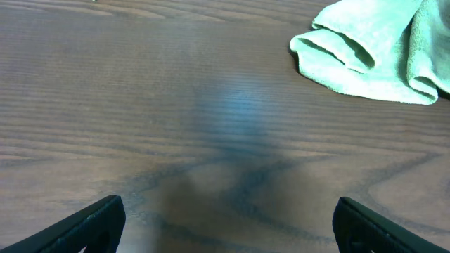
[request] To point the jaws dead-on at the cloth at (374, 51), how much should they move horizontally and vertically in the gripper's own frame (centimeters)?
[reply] 16.3 cm right and 3.7 cm up, then it's aligned.
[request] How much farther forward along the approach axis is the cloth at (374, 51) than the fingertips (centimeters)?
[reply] Still 19.0 cm.
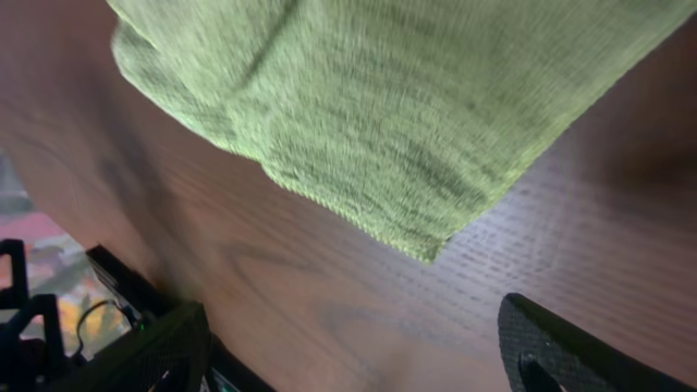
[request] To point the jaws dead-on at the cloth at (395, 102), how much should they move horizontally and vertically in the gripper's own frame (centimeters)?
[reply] 1.7 cm right and 4.9 cm up, then it's aligned.
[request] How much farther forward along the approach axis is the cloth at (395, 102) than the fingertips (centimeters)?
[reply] Still 5.1 cm.
